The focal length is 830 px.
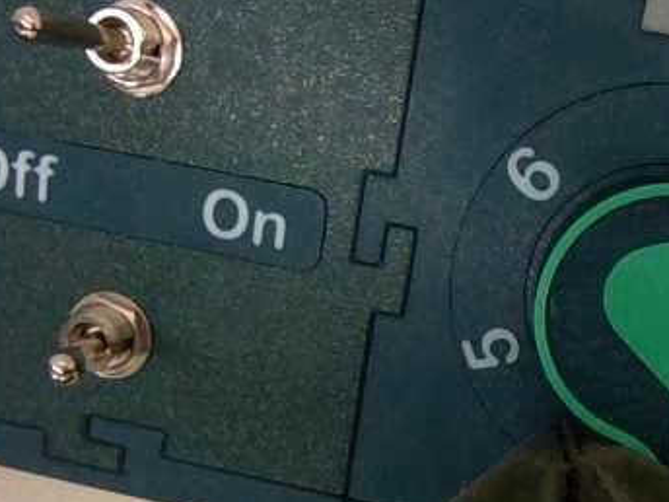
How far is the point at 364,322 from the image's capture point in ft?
0.507

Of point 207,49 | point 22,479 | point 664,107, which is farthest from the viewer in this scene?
point 22,479

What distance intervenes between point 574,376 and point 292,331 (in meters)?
0.057

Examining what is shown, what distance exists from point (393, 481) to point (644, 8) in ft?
0.317

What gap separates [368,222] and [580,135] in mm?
41

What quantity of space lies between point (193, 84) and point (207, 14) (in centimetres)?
1.2

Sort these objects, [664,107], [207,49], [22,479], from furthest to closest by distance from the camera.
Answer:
[22,479] → [207,49] → [664,107]

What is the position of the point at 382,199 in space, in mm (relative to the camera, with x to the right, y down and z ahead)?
(9, -9, 151)

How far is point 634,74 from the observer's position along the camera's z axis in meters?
0.135

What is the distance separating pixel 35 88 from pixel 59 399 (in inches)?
2.35

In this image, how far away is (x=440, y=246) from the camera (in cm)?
14.9

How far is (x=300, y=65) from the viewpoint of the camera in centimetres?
15.3

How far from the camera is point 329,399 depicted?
6.25 inches

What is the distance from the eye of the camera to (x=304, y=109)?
153mm

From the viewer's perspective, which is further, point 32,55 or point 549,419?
point 32,55

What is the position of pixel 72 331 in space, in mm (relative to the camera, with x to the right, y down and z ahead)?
(-47, 15, 166)

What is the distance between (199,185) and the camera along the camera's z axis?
161 millimetres

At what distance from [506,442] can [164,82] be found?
9.0 centimetres

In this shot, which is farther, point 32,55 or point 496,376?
point 32,55

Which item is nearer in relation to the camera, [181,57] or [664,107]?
[664,107]

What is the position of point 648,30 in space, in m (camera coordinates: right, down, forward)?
(0.052, -0.037, 0.133)

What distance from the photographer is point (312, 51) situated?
152mm

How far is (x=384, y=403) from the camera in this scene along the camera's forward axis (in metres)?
0.155
